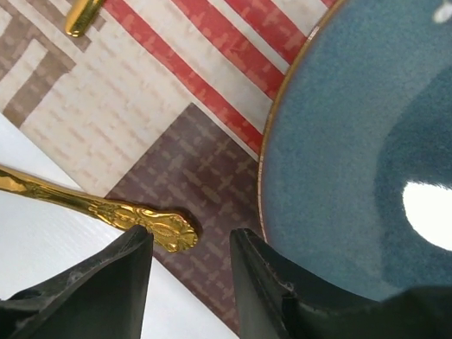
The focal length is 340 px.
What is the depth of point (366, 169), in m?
0.157
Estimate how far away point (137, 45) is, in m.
0.167
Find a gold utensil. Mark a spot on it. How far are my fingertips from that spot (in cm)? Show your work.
Where the fingertips would meet: at (190, 230), depth: about 14.9 cm
Gold utensil: at (81, 15), depth: about 16.5 cm
Forward = object depth - fingertip depth = 16.5 - 14.9 = 1.6 cm
Right of the fingertips: about -5.4 cm
Down from the fingertips: about -10.3 cm
Distance = sqrt(forward^2 + right^2 + down^2) = sqrt(1.6^2 + (-5.4)^2 + (-10.3)^2) = 11.7 cm
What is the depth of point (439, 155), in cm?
15.0
